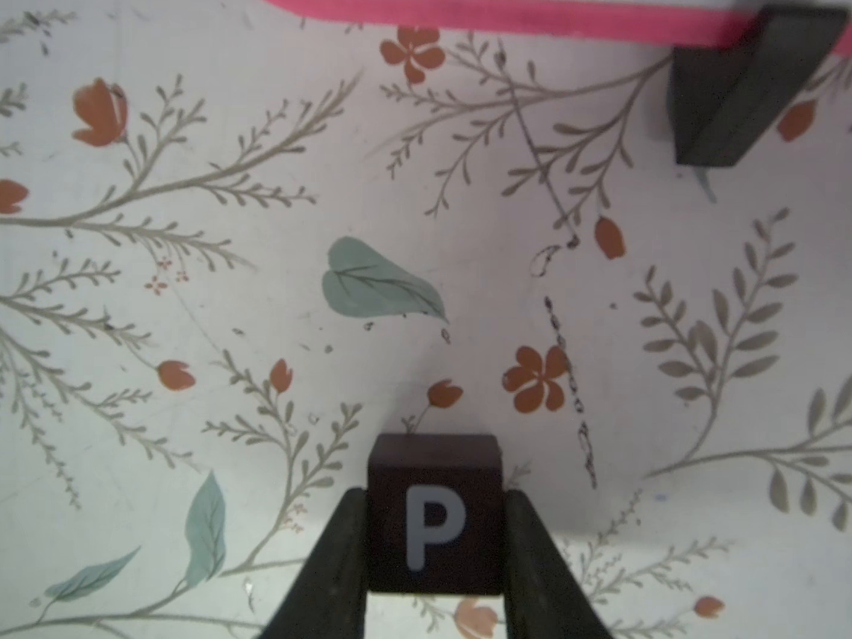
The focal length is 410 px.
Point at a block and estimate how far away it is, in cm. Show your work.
Position in the image: (434, 477)
Edge pixels: (368, 514), (503, 515)
Size in pixels = sqrt((503 - 368)^2 + (515 - 514)^2) = 135 px
Physical size: about 2.9 cm
Distance = focal length * physical size / size in pixels = 410 * 2.9 / 135 = 8.8 cm
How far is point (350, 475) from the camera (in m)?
0.10
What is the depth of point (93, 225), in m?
0.10
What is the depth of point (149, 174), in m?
0.10
